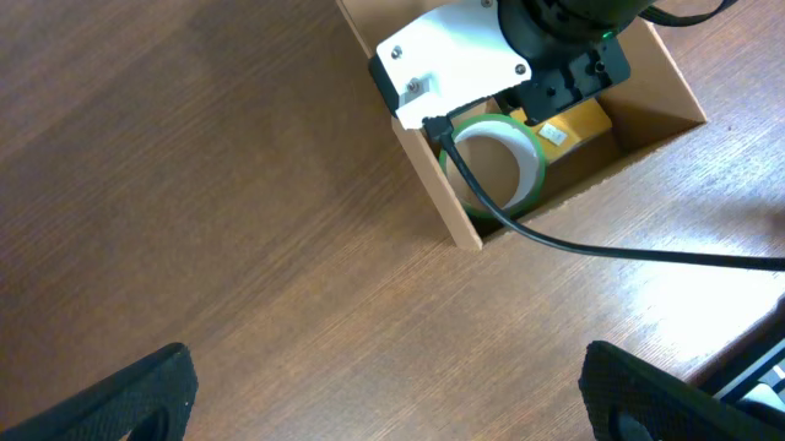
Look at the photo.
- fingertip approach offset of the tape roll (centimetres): 29
